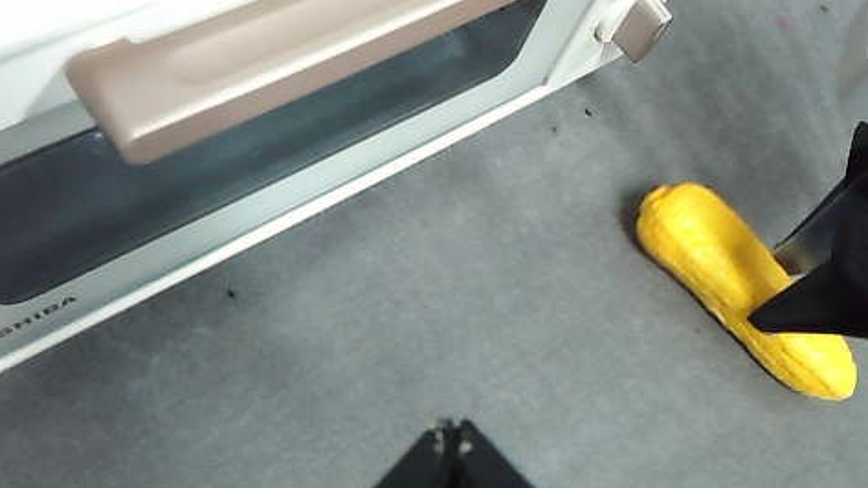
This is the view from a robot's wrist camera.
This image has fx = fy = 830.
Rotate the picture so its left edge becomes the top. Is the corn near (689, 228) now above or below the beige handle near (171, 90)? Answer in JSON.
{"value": "below"}
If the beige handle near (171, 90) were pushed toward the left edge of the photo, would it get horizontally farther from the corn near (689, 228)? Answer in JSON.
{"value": "yes"}
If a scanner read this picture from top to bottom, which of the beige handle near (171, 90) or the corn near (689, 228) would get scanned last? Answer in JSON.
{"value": "the corn"}
